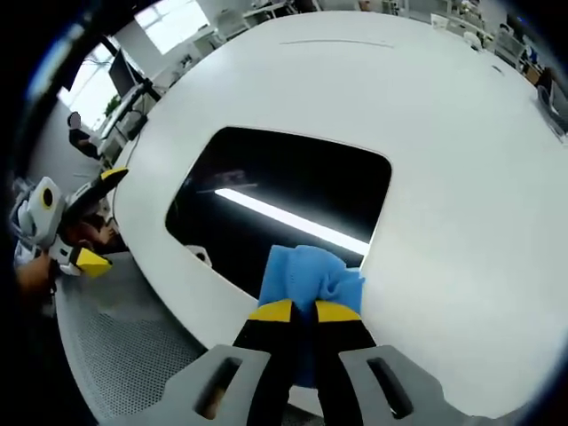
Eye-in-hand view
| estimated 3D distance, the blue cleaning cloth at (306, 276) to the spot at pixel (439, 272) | 11.3 cm |
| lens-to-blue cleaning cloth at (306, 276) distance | 10.8 cm |
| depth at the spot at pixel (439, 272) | 11.3 cm |
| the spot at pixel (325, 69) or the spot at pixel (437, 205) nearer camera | the spot at pixel (437, 205) |
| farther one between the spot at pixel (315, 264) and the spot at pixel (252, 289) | the spot at pixel (252, 289) |
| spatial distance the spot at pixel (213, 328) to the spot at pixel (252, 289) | 6.7 cm |
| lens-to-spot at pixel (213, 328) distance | 14.8 cm |
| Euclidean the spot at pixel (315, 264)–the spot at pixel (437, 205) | 12.3 cm |
